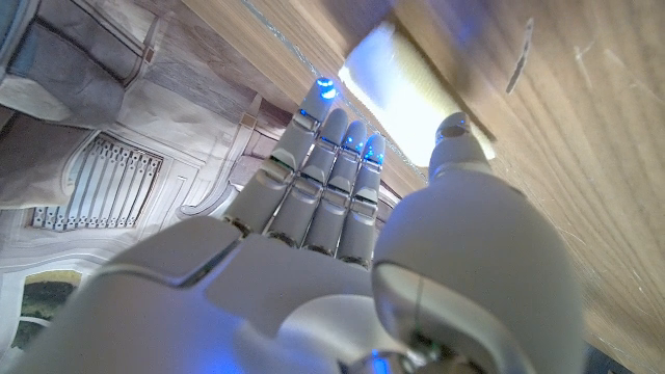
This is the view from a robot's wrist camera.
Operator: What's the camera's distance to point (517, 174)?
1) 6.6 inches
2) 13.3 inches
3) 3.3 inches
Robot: 1)
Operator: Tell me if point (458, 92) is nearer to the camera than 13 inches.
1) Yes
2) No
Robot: 1)
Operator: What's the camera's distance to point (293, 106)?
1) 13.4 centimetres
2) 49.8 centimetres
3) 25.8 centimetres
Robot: 2)
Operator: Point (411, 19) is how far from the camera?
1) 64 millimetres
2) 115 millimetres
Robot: 2)
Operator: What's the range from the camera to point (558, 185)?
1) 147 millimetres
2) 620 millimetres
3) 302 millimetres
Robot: 1)
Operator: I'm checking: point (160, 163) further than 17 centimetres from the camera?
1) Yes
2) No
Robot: 1)
